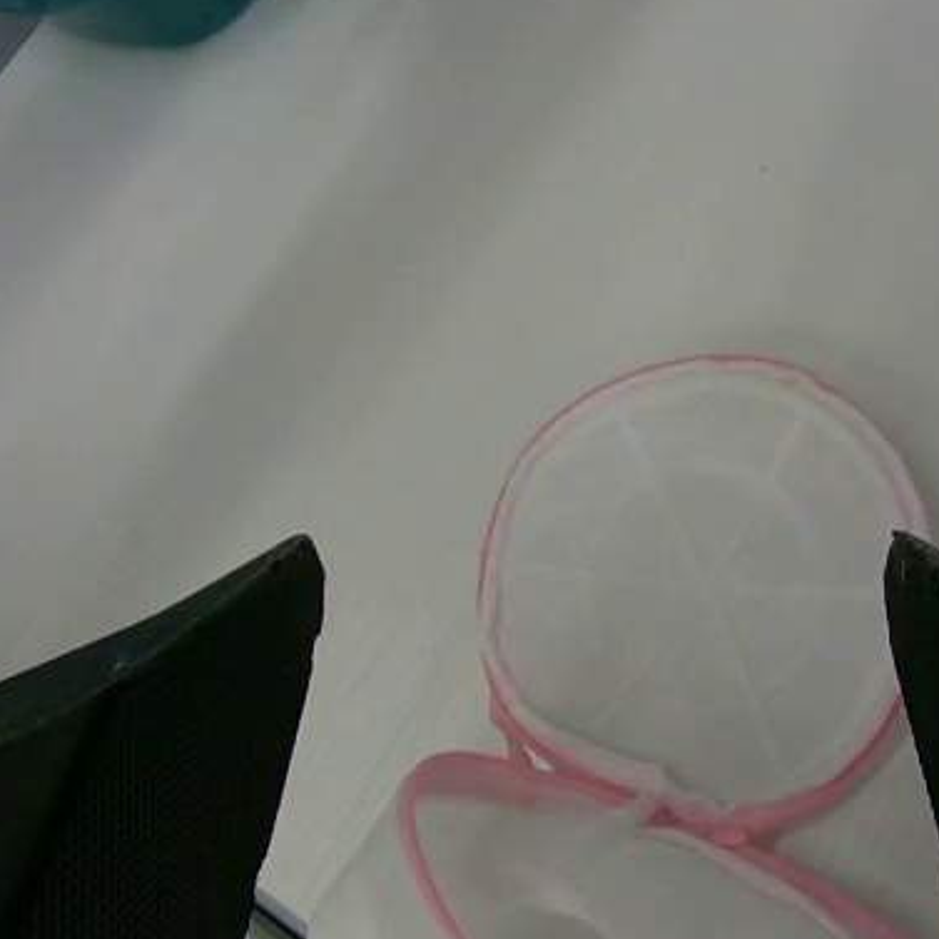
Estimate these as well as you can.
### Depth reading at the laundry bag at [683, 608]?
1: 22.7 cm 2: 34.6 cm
2

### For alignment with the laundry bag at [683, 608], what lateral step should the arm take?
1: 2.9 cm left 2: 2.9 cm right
2

